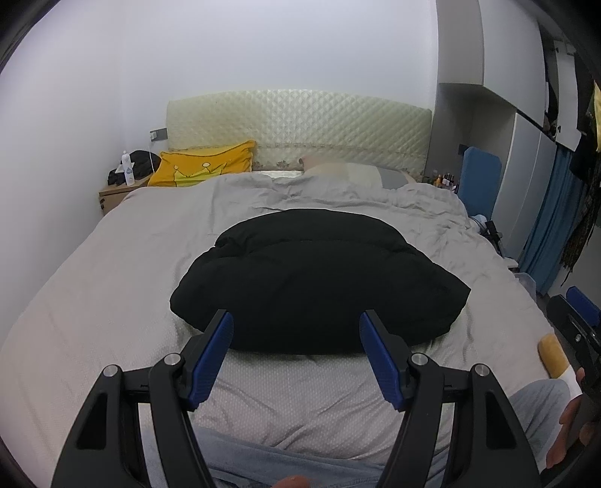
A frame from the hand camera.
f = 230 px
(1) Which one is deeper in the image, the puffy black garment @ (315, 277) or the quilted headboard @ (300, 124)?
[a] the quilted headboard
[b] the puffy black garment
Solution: a
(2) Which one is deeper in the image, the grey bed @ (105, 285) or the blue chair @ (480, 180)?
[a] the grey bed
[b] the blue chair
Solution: b
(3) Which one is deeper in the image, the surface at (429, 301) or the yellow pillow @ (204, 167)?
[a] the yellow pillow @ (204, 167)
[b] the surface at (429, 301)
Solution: a
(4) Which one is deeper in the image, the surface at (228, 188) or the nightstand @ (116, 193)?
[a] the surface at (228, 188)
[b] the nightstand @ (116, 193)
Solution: b
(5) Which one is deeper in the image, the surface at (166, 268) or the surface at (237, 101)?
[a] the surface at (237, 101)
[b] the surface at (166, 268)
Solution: a
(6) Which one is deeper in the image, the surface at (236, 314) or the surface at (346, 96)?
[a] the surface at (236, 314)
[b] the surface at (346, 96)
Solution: b
